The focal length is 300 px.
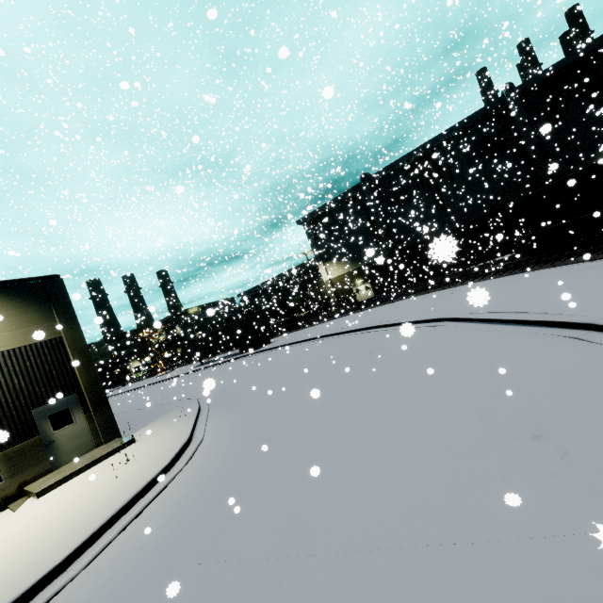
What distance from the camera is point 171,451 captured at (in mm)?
9227

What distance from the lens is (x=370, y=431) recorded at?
21.3ft

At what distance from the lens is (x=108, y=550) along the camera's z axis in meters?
5.78

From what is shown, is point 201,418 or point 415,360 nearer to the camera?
point 415,360

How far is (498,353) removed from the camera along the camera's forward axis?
7.98m

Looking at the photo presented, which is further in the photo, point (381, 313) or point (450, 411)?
point (381, 313)

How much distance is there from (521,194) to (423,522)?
124 feet

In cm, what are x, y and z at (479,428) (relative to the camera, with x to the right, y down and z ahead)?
(305, 218, 518)

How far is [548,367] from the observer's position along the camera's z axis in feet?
20.7

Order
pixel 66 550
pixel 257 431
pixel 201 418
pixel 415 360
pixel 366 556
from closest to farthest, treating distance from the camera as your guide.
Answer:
pixel 366 556 → pixel 66 550 → pixel 257 431 → pixel 415 360 → pixel 201 418

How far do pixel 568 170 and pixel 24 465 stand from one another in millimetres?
46041

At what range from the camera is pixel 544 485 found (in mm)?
3631

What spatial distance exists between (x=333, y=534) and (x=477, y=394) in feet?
13.6

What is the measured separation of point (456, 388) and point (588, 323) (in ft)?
11.7

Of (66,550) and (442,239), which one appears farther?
(66,550)

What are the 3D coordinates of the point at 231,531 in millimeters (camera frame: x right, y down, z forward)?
(-1156, 3793, 4965)

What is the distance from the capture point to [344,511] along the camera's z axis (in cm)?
445

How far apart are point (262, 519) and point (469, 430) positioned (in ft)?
12.5

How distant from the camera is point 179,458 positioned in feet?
29.6

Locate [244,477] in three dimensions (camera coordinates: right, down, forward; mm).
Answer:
(-1248, 3847, 6602)

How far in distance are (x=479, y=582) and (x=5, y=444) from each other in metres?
14.9

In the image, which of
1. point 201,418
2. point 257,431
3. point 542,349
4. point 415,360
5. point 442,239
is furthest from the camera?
point 201,418

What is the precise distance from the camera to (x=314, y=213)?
46.5m
